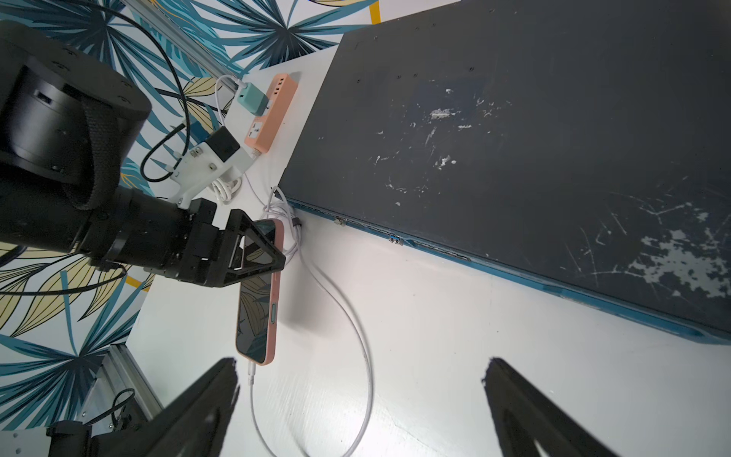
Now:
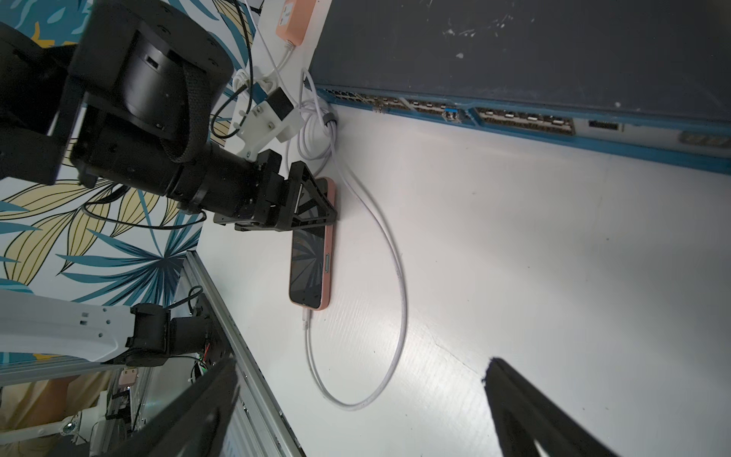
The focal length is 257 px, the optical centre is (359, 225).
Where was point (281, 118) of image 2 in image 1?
moved
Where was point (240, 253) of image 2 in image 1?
[190, 346]
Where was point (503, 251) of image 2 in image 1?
[438, 340]
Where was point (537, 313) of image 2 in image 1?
[464, 388]
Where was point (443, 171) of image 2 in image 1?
[391, 276]
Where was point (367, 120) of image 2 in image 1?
[330, 230]
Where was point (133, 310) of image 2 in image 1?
[49, 431]
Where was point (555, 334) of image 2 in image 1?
[477, 404]
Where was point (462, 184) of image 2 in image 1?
[405, 287]
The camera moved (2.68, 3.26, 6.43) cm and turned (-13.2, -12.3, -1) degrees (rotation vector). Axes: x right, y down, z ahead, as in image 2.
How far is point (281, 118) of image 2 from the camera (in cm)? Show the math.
In image 1: it moved, so can't triangulate
Depth ≈ 27.8 cm
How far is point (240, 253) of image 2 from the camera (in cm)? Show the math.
In image 1: (190, 346)
Lens distortion: small, but non-square pixels can throw off triangulation
Depth ≈ 48.6 cm
